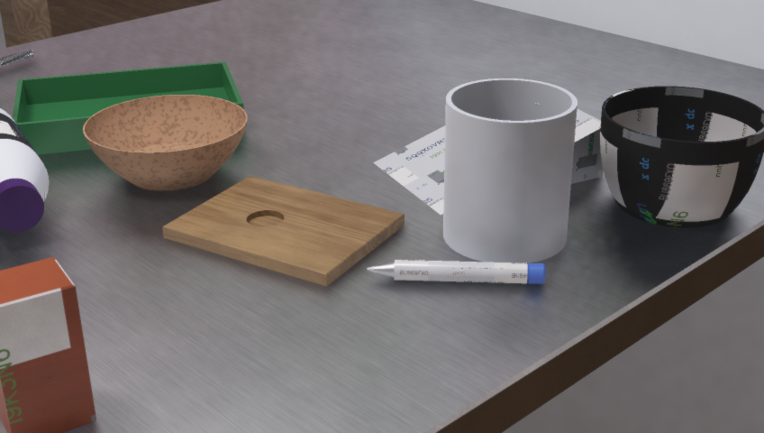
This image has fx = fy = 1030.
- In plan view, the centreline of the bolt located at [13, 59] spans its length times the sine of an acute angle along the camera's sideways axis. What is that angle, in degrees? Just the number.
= 34
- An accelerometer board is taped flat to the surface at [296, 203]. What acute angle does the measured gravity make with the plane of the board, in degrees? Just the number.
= 90
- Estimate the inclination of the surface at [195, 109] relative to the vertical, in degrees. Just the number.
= 25
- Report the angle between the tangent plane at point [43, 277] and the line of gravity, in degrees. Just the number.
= 90
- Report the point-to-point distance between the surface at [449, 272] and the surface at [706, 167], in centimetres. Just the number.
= 17
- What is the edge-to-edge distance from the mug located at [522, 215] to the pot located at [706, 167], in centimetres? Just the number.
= 2
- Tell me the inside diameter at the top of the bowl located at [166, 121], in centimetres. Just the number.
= 11
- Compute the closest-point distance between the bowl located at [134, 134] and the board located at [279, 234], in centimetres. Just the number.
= 2
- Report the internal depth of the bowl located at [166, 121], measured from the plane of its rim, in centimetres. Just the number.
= 3
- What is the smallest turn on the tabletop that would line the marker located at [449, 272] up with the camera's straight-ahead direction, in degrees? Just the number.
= 86
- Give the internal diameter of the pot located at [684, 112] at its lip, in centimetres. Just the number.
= 10
